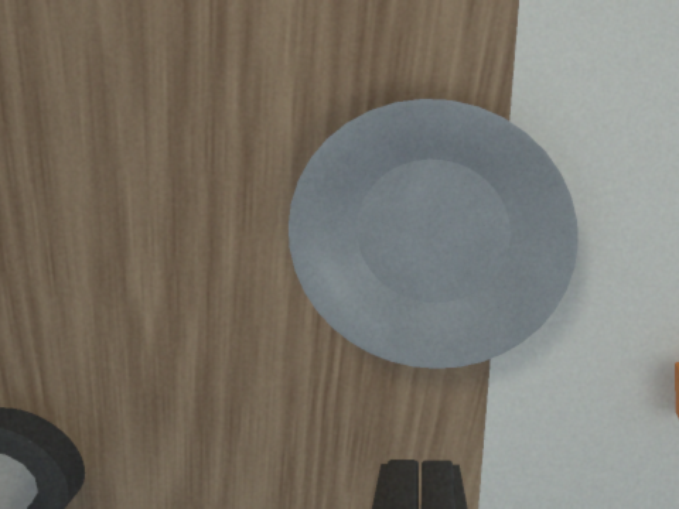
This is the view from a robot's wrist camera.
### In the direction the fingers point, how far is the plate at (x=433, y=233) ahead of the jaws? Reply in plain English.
Moving straight along its axis, the tool tip reaches the level of the plate at (x=433, y=233) after 0.198 metres.

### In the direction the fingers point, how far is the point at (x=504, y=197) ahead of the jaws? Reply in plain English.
Moving straight along its axis, the tool tip reaches the level of the point at (x=504, y=197) after 0.193 metres.

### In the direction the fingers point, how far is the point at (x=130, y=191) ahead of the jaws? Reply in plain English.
Moving straight along its axis, the tool tip reaches the level of the point at (x=130, y=191) after 0.218 metres.

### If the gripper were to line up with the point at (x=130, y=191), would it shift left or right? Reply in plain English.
To center on the point at (x=130, y=191), the arm must translate left.

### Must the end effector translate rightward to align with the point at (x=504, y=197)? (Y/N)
Y.

